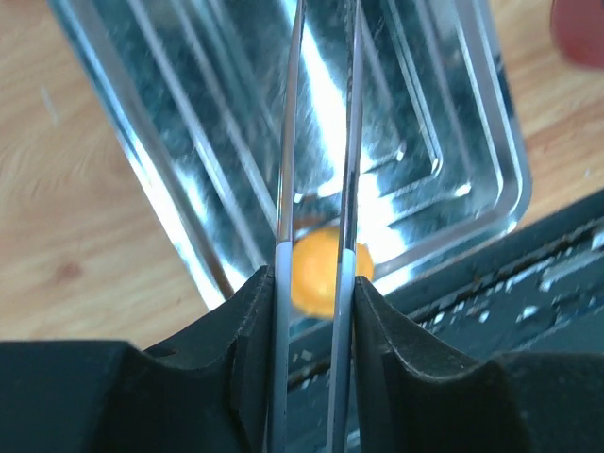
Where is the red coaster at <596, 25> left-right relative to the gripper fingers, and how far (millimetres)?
right: 212 millimetres
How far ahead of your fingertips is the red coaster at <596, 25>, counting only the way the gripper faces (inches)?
9.5 inches
